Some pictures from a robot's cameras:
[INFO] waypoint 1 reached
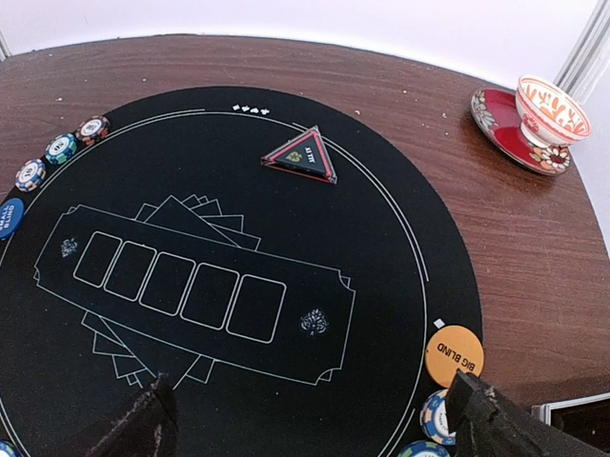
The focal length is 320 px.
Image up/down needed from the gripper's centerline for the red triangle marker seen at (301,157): up
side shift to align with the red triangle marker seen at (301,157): left by 1.0 centimetres
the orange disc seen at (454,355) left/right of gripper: right
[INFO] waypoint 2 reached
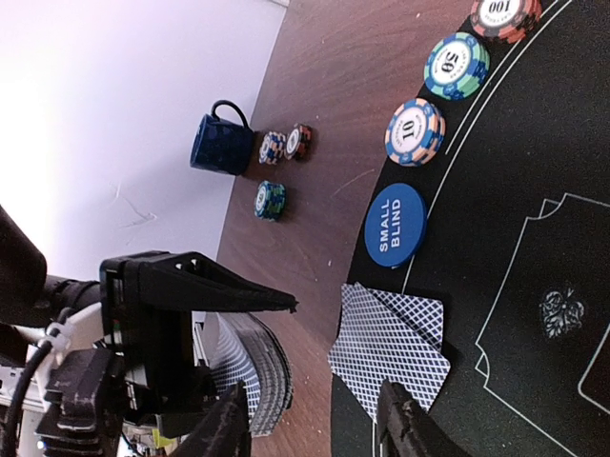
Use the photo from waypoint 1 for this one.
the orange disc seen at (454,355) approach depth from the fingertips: 8.9 centimetres
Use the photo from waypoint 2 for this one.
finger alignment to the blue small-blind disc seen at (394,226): right by 4.6 centimetres, then up by 1.5 centimetres
